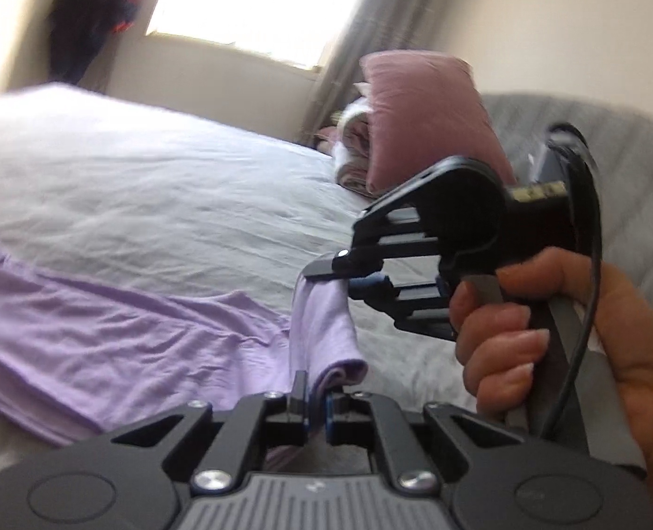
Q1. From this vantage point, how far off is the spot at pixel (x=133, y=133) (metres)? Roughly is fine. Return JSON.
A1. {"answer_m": 0.84}

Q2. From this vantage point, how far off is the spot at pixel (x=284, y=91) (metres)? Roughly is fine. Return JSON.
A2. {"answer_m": 2.39}

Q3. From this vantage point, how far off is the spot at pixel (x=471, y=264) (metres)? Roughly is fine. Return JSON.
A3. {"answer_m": 0.19}

